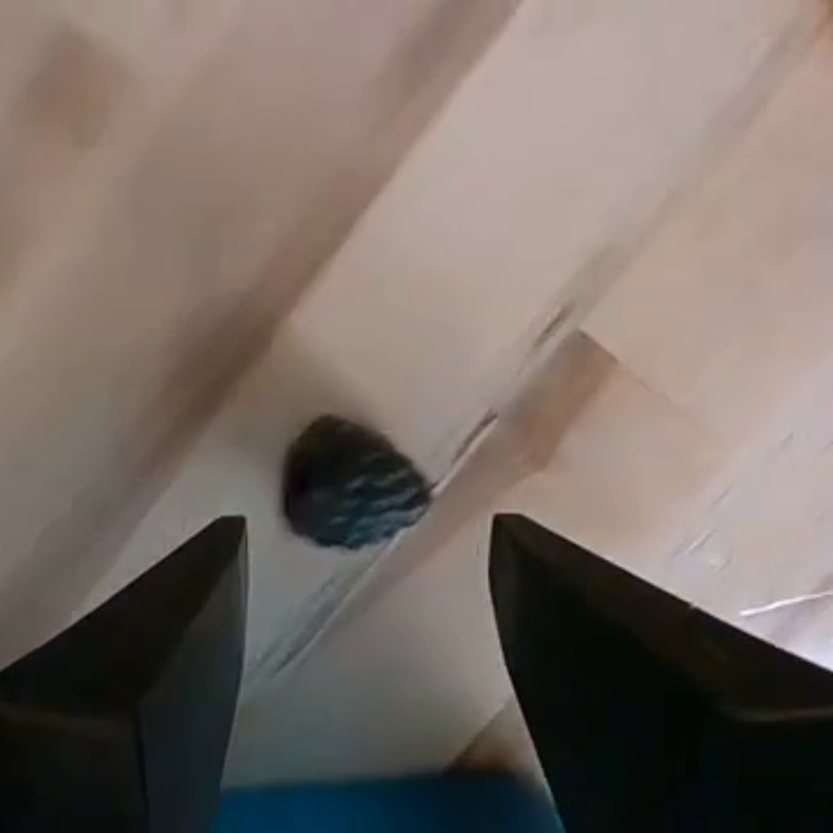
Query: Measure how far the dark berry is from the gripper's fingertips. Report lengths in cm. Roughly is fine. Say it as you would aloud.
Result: Two centimetres
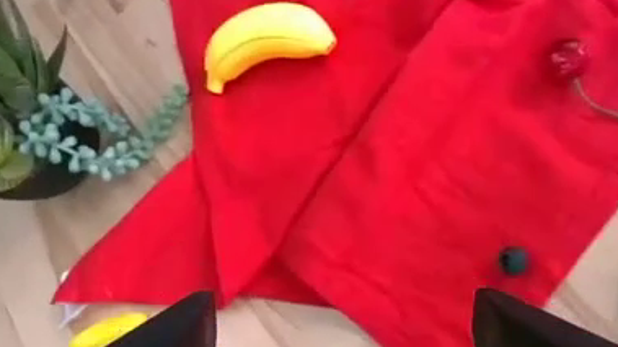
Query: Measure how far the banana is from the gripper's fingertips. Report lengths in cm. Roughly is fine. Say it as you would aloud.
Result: Twenty-seven centimetres
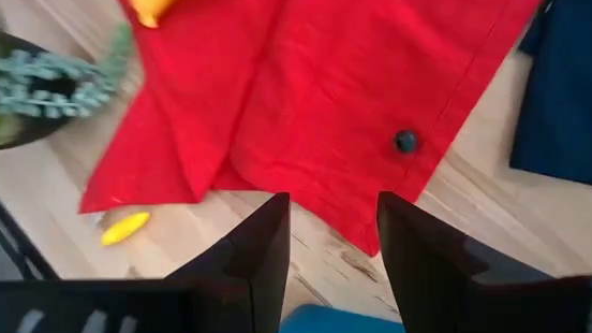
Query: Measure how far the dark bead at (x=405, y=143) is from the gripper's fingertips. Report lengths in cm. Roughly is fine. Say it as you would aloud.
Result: Twelve centimetres
